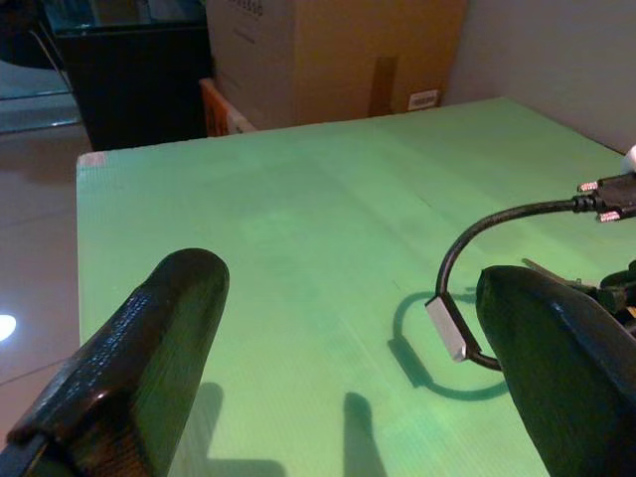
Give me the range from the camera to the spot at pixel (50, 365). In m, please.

It's 0.759 meters away.

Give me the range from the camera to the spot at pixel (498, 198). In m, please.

It's 0.392 meters away.

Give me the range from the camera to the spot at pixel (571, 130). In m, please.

It's 0.556 meters away.

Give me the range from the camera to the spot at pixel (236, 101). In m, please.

It's 0.739 meters away.

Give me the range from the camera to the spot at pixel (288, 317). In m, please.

It's 0.251 meters away.

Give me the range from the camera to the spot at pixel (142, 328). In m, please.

It's 0.065 meters away.

